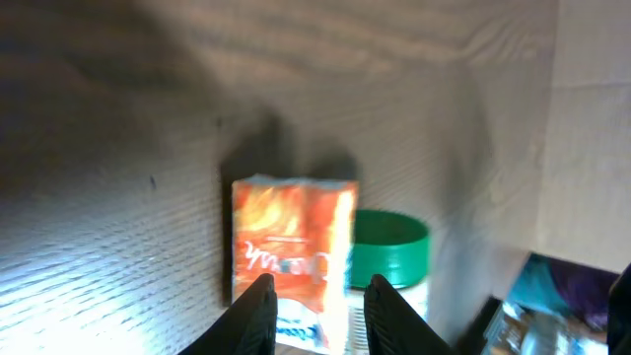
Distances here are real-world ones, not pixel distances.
The segment joining point x=29, y=261 and point x=514, y=110 has a length of 586 mm.
From where the picture was taken, point x=508, y=133 is about 494 mm away.
Between point x=461, y=28 and point x=583, y=260, the greater distance from the camera belongs to point x=583, y=260.
Point x=34, y=141 sits 100 mm from the camera.
The nearer to the camera, of point x=467, y=106 and point x=514, y=110, is point x=467, y=106.
The picture puts point x=29, y=261 at a depth of 103 mm.
Point x=583, y=260 lies at a distance from point x=34, y=141 of about 964 mm.
The actual distance between point x=461, y=28 and point x=467, y=106 is close to 84 mm.
